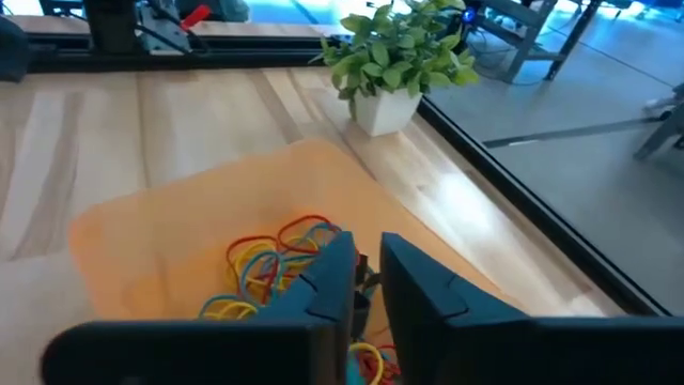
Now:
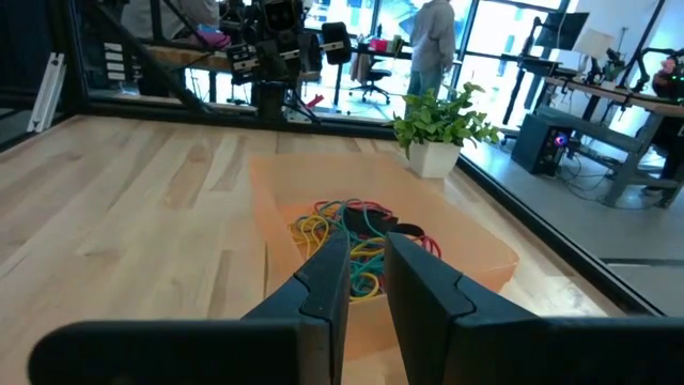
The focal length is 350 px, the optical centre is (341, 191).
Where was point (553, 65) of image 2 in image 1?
out of view
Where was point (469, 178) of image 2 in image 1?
[428, 124]
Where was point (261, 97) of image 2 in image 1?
[91, 16]
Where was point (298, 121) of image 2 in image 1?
[169, 52]
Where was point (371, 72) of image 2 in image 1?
out of view
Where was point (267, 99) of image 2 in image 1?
[103, 19]
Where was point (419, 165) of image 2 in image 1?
[369, 120]
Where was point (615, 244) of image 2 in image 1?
[514, 123]
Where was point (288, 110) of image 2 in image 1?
[146, 35]
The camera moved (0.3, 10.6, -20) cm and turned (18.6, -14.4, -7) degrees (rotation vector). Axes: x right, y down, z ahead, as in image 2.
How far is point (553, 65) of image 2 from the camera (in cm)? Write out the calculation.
Same point in image 1: out of view, so can't triangulate
Depth ~ 344.7 cm
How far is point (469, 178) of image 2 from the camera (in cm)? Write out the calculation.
Same point in image 1: (428, 124)
Lens distortion: small
Without the rotation = (428, 124) rotated by (-18.6, 14.4, 7) degrees = (531, 256)
Disparity in y = 256 - 178 = 78 px
Pixels from centre = 256 - 191 = 65 px
Depth = (focal length * move down - pixels from centre * move ahead) / disparity = (350 * 10.6 - 65 * (-20)) / 78 = (3710 - (-1300)) / 78 = 5010 / 78 = 64.2 cm
